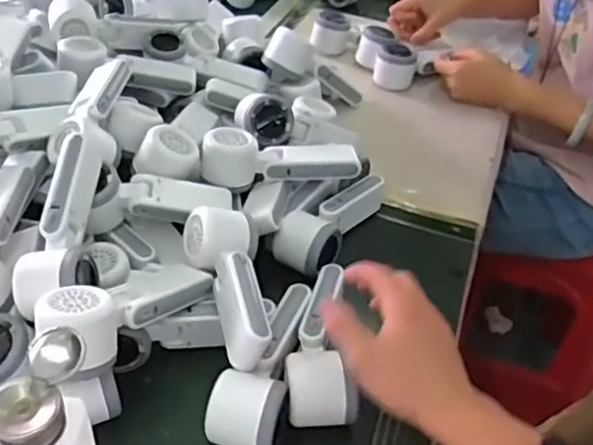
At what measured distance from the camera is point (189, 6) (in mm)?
863

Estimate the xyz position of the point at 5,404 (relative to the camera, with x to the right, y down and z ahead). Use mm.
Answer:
(-159, 99, 345)

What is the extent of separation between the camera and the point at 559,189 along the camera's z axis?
983 mm

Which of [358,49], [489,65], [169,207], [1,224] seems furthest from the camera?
[358,49]

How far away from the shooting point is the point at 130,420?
53.8 cm

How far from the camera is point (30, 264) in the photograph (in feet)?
1.694

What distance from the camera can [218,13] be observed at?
97.1cm

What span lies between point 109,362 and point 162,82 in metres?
0.408

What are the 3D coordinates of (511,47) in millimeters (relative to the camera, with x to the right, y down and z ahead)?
(363, -295, 1116)

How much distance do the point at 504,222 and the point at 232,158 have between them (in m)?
0.517

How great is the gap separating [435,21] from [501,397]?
0.657 m

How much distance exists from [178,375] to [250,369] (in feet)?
0.276

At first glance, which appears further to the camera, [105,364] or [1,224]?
[1,224]

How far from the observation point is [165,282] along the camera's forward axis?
55.5cm

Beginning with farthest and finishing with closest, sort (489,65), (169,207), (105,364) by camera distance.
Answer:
(489,65) > (169,207) > (105,364)

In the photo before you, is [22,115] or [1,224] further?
[22,115]

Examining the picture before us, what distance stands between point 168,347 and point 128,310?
88 millimetres

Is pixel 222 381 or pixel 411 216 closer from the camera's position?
pixel 222 381

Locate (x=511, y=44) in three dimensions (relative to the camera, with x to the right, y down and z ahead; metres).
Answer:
(0.362, -0.301, 1.115)

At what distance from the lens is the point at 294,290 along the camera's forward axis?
60.0 centimetres

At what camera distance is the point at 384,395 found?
463 mm

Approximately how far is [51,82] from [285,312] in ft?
1.257

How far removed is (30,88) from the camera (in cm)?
71.0
